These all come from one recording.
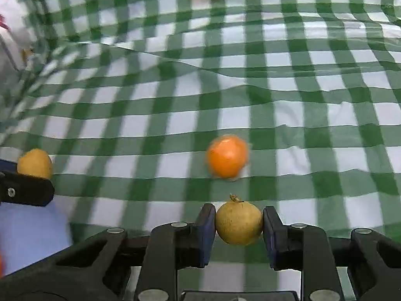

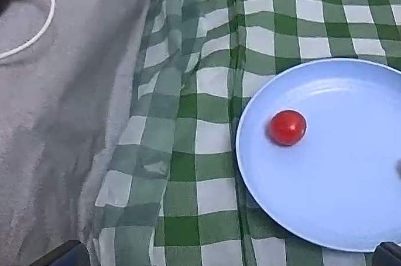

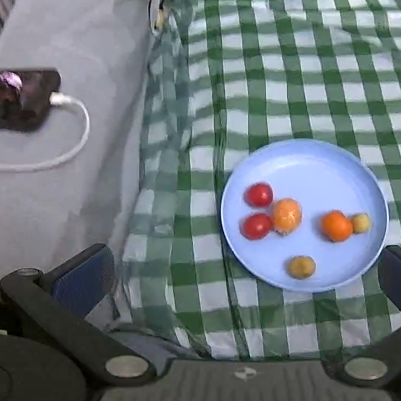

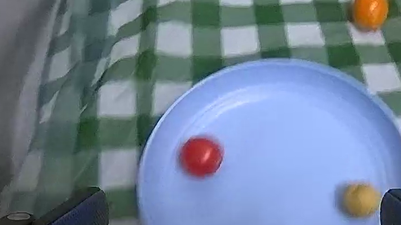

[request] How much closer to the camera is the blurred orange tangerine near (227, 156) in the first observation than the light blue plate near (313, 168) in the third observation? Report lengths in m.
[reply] 0.259
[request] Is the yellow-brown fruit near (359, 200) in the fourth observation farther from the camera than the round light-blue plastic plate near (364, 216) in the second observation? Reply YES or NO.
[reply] NO
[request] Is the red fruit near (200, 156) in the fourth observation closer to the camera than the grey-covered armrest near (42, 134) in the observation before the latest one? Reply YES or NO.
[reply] YES
